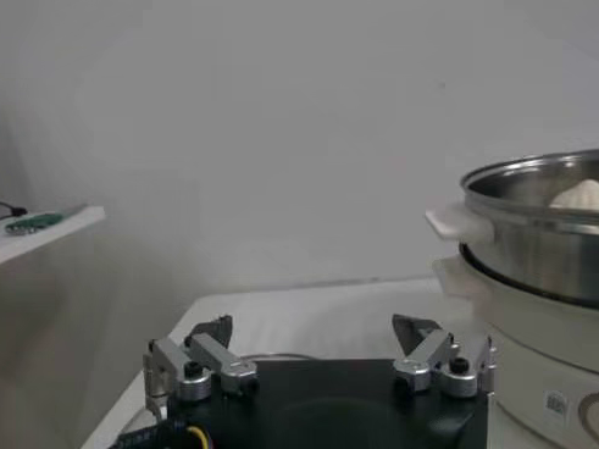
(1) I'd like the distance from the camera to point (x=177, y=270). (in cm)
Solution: 78.4
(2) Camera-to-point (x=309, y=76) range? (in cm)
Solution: 65.9
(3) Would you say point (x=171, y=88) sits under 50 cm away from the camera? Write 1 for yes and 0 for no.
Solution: 0
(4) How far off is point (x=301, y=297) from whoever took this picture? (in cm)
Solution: 71.5
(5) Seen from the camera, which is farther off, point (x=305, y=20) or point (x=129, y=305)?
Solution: point (x=129, y=305)
